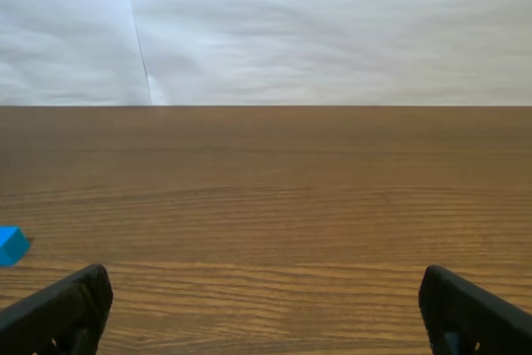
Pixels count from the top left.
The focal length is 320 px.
Q: lateral offset of the blue cube from the end effector's fingertips. Report lengths in mm.
244 millimetres left
